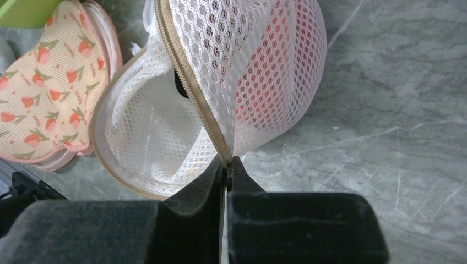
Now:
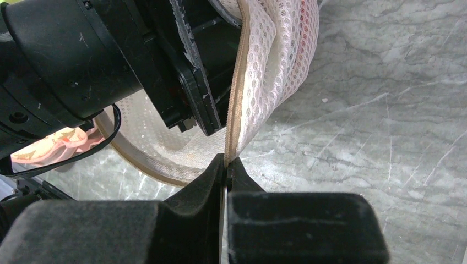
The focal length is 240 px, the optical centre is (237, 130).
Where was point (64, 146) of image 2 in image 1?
[65, 149]
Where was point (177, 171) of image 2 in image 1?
hidden
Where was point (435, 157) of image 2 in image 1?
[444, 194]
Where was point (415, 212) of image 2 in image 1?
[420, 247]
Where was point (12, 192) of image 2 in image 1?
[7, 190]
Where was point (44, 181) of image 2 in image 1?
[41, 181]
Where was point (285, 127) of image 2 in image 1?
[293, 151]
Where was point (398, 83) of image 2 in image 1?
[410, 118]
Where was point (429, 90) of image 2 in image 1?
[441, 128]
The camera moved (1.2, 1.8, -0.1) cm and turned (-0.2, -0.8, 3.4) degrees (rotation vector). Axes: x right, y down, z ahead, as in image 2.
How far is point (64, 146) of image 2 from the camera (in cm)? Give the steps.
Match in image 1: (65, 149)
Lens distortion: small
Corrected for the turn = (65, 149) rotated by (0.2, 0.8, -3.4) degrees = (71, 158)
Shift in y = 158 - 146 = 12 px
Pixels from centre = 158 - 130 = 28 px
Depth = (focal length * move down - pixels from centre * move ahead) / shift = (240 * 1.8 - 28 * (-0.1)) / 12 = (432 - (-2.8)) / 12 = 434.8 / 12 = 36.2 cm
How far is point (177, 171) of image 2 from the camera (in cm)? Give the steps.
Match in image 1: hidden, so can't triangulate
Estimated depth: about 19.3 cm
